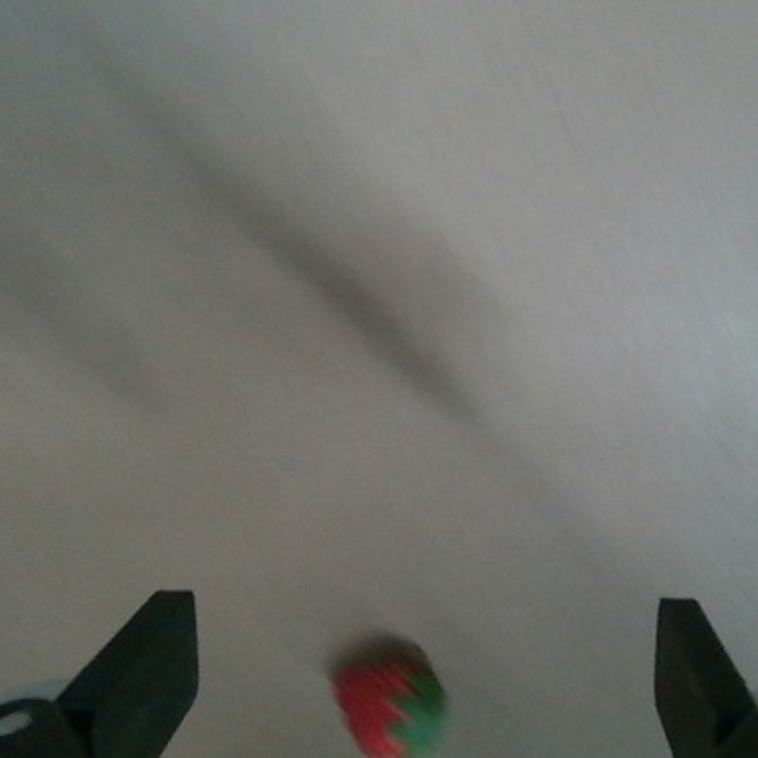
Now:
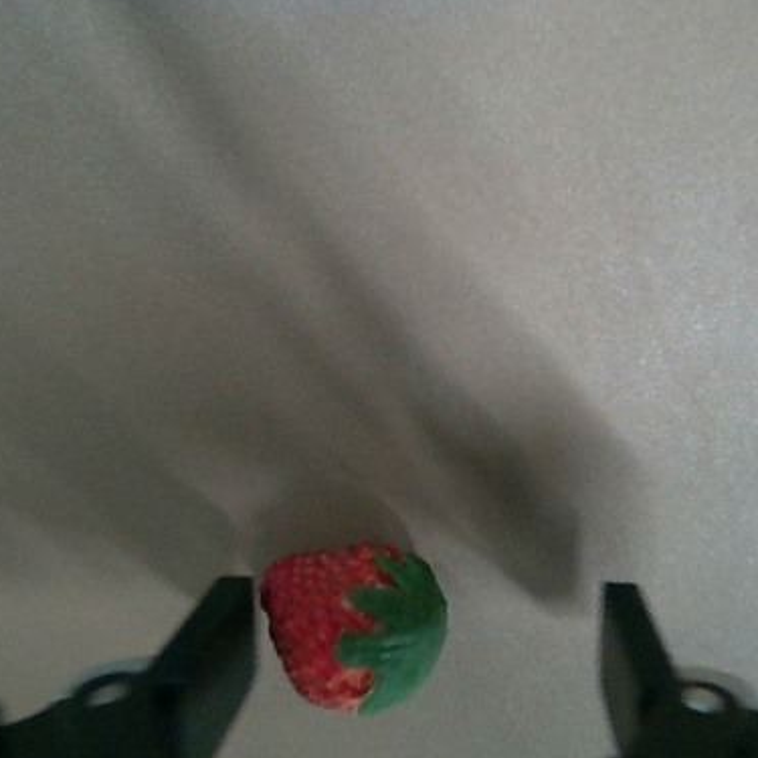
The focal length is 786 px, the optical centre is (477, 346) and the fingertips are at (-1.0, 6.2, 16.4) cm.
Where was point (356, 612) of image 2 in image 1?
[397, 710]
